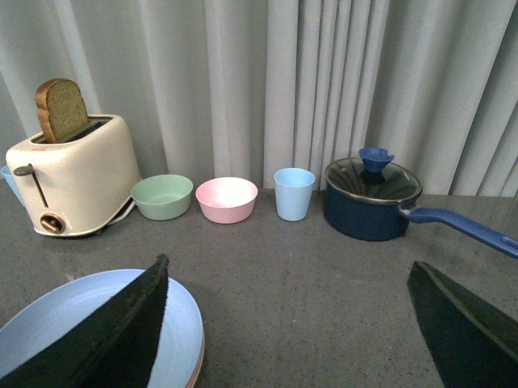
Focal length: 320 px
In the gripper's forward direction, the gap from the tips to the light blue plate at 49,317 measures 18.7 centimeters.
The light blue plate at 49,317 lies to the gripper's left.
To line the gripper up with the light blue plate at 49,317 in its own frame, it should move 26.5 centimeters left and 25.2 centimeters down.
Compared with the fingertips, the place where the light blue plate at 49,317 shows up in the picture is lower.
